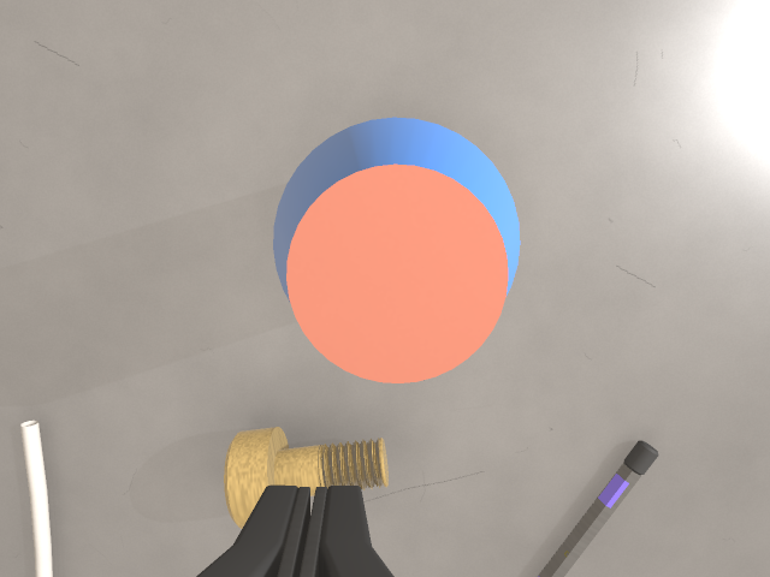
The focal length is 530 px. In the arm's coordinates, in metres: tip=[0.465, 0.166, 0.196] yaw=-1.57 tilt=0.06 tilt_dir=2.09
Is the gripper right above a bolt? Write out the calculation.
Bolt: at (295, 467)
Where the gripper would land: (357, 353)
Offset right in the picture ≈ -0.022 m
Offset up in the picture ≈ -0.039 m
Picture right, in the arm's axes = (cos(yaw), sin(yaw)) = (cos(-1.57), sin(-1.57)) = (0.001, -1.000)
Picture up, in the arm's axes = (-sin(yaw), cos(yaw)) = (1.000, 0.001)
Move = offset right × picture right + offset up × picture up = -0.022 × (0.001, -1.000) + (-0.039) × (1.000, 0.001) = (-0.039, 0.022) m
New position = tip + move = (0.465, 0.166) + (-0.039, 0.022) = (0.426, 0.188) m
Length of the move = √((-0.039)² + 0.022²) = 0.045 m
Lined up (within 0.02 m)? 0.045 ≥ 0.02, so no
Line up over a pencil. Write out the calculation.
Pencil: at (600, 510)
Where the gripper would land: (357, 353)
Offset right in the picture ≈ 0.107 m
Offset up in the picture ≈ -0.065 m
Picture right, in the arm's axes = (cos(yaw), sin(yaw)) = (cos(-1.57), sin(-1.57)) = (0.001, -1.000)
Picture up, in the arm's axes = (-sin(yaw), cos(yaw)) = (1.000, 0.001)
Move = offset right × picture right + offset up × picture up = 0.107 × (0.001, -1.000) + (-0.065) × (1.000, 0.001) = (-0.065, -0.107) m
New position = tip + move = (0.465, 0.166) + (-0.065, -0.107) = (0.400, 0.059) m
Length of the move = √((-0.065)² + (-0.107)²) = 0.125 m
Already lined up (within 0.02 m)? 0.125 ≥ 0.02, so no
